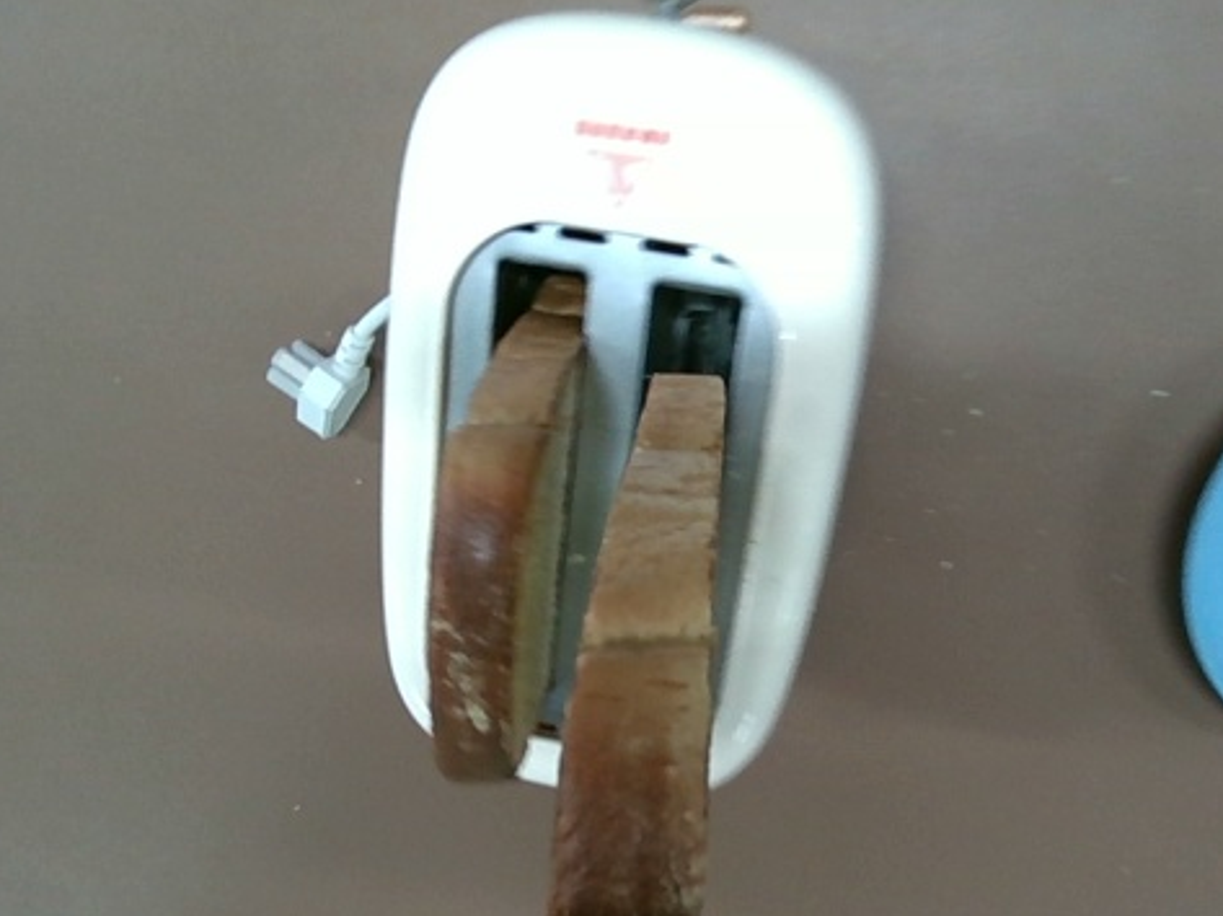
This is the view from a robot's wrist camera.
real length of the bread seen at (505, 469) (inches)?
About 4.7 inches
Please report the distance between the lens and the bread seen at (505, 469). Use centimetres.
About 21.5 centimetres
